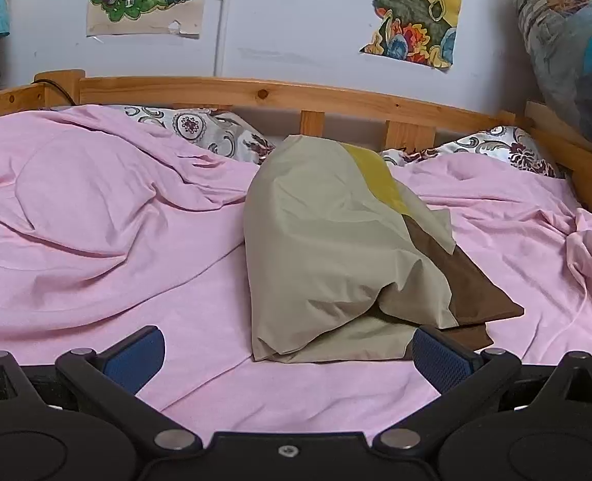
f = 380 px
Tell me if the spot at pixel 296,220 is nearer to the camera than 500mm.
Yes
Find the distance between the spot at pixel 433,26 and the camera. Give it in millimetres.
That's 774mm.
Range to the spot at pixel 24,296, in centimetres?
I'd say 26.1cm.
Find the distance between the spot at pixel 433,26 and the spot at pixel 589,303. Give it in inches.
Somewhere around 27.4in.
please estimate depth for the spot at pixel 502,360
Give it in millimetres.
About 88mm from the camera.
